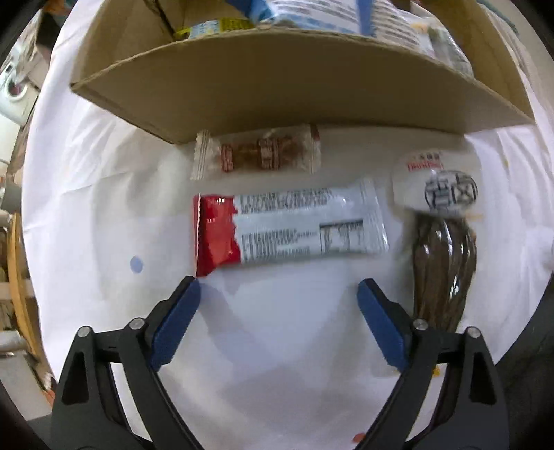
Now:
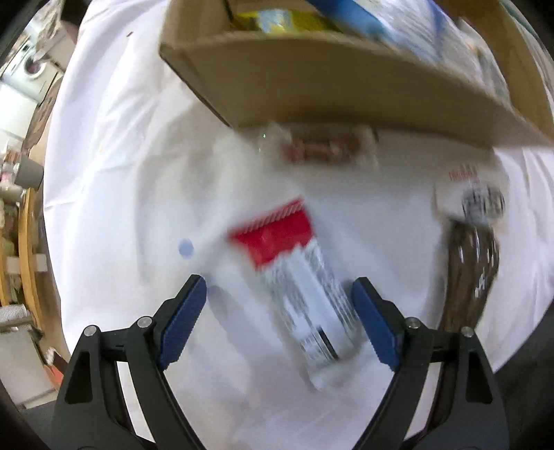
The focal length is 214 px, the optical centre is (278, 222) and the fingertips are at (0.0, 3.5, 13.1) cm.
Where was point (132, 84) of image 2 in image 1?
[93, 110]
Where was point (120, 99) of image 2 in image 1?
[83, 124]
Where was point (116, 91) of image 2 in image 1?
[80, 117]
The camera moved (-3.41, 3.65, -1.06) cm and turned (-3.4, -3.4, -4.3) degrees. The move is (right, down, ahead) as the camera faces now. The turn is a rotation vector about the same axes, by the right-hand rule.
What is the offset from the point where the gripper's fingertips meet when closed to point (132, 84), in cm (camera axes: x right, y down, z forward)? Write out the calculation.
Same point in image 1: (93, 110)
Lens distortion: too large to triangulate
Estimated depth ≈ 13.8 cm
Right of the camera ≈ -14.3 cm
Down from the camera ≈ -13.3 cm
Offset = (right, down, depth) − fingertips = (-14.3, -13.3, 13.8) − (0.0, 3.5, 13.1) = (-14.3, -16.8, 0.7) cm
Between the fingers? no
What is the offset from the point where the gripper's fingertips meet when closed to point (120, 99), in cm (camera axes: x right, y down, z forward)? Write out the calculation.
Same point in image 1: (83, 124)
Lens distortion: too large to triangulate
Estimated depth ≈ 13.6 cm
Right of the camera ≈ -15.1 cm
Down from the camera ≈ -11.8 cm
Offset = (right, down, depth) − fingertips = (-15.1, -11.8, 13.6) − (0.0, 3.5, 13.1) = (-15.1, -15.3, 0.5) cm
Between the fingers? no
